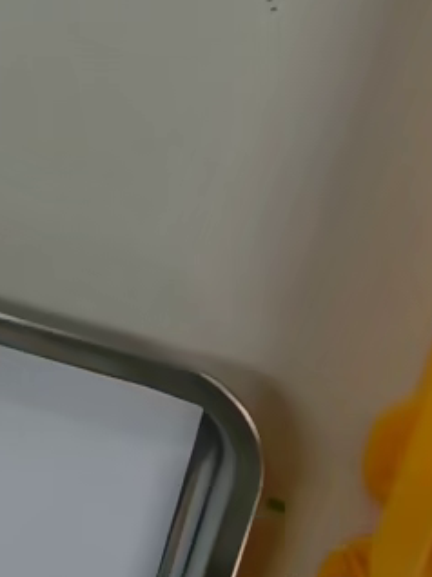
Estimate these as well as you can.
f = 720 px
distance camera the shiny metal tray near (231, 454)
About 259 mm.
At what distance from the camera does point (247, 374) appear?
About 284 mm.
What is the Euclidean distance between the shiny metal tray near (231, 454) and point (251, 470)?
About 9 mm.
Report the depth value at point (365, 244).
About 270 mm.
